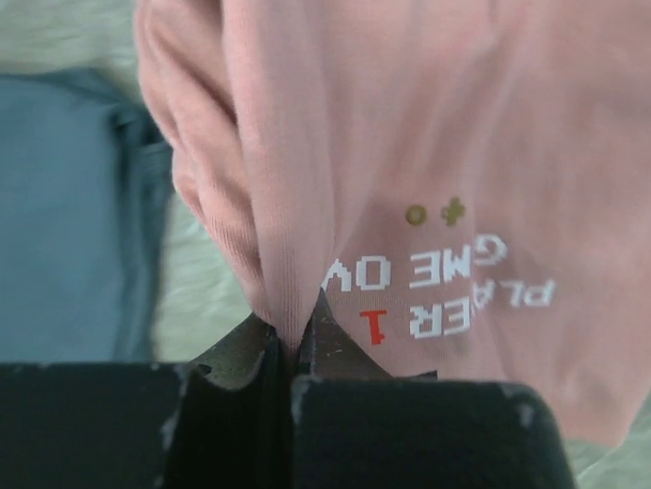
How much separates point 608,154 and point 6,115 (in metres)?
0.266

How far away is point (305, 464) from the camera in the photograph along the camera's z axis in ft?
0.096

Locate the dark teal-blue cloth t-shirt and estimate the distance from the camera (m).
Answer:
(51, 220), 0.203 m

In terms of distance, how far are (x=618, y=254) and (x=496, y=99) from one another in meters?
0.090

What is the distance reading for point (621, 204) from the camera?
7.21 inches

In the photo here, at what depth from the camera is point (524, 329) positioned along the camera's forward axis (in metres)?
0.192

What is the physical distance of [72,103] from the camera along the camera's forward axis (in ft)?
0.587

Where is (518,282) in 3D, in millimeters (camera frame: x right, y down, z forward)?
(86, 17, 188)

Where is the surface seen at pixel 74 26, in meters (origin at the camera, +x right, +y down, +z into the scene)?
(-0.119, -0.103, 0.194)

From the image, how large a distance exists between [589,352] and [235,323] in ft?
0.597

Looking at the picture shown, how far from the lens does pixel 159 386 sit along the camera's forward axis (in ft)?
0.108

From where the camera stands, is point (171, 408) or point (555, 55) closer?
point (171, 408)

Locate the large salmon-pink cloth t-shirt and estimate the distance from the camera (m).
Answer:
(427, 114), 0.166 m

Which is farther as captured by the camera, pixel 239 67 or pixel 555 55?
pixel 555 55

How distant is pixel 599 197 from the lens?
18.3 centimetres

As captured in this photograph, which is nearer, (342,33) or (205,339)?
(342,33)

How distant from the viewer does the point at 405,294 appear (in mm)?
172

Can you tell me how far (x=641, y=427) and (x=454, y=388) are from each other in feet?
0.879

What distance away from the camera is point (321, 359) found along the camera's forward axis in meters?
0.081
